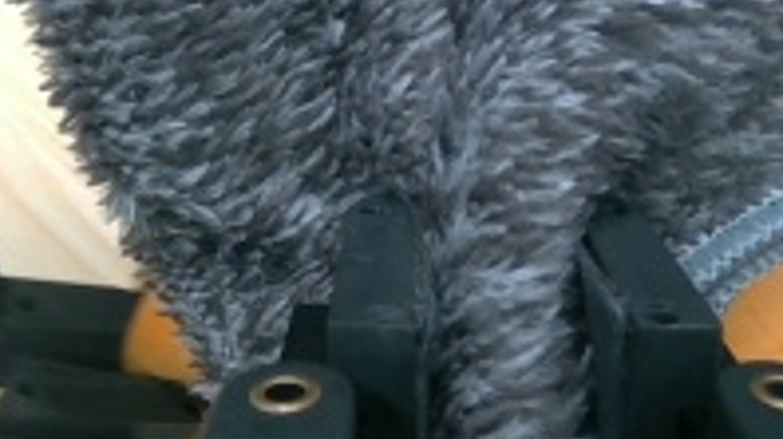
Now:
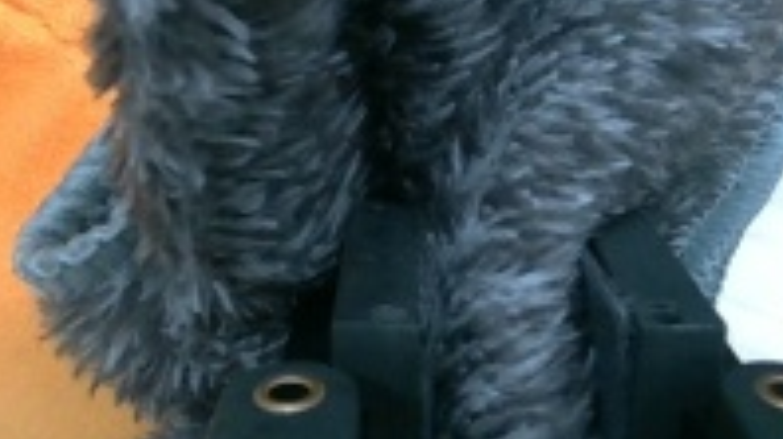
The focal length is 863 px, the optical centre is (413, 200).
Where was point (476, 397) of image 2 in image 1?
moved
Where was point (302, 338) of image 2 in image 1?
on the gripper
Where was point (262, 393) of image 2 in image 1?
on the gripper
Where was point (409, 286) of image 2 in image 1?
on the gripper
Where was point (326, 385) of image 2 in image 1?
on the gripper
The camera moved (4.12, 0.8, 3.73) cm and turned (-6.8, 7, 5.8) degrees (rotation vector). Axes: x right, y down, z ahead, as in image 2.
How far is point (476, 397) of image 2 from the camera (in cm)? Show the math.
Match in image 1: it moved, so can't triangulate
Estimated depth ~ 8.3 cm
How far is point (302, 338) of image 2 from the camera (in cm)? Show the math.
Match in image 1: it moves with the camera, so can't triangulate
Estimated depth ~ 8.6 cm
